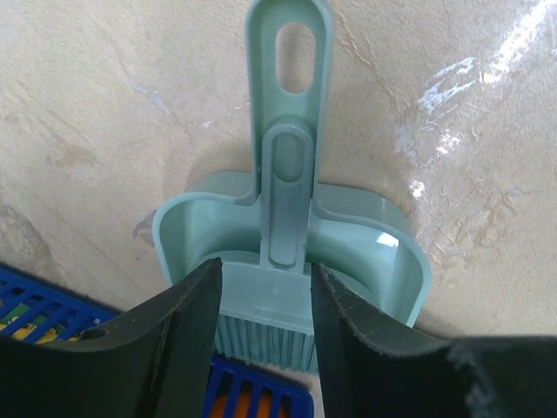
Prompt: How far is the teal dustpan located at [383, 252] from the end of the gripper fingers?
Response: 2.7 inches.

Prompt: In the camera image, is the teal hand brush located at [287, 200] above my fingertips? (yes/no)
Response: Yes.

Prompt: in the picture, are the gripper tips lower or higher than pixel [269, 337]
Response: Higher.

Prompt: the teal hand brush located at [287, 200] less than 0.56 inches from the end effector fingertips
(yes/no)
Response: No.

